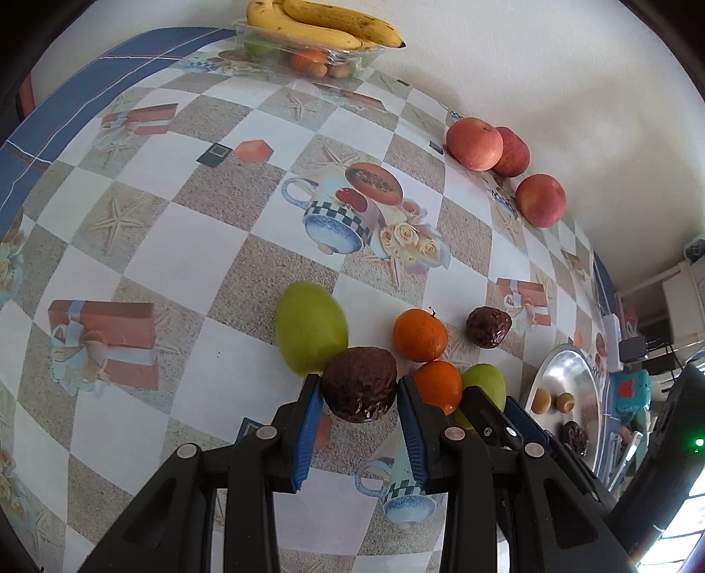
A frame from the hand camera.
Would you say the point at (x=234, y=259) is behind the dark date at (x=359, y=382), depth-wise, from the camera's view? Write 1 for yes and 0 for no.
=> 1
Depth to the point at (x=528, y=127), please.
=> Somewhere near 31.4 cm.
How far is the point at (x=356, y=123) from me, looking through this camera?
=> 23.0 cm from the camera.
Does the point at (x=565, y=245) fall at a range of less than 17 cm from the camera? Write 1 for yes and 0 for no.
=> 0
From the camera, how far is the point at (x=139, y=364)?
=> Its depth is about 11.4 cm.
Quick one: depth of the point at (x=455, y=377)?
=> The point at (x=455, y=377) sits about 15.4 cm away.
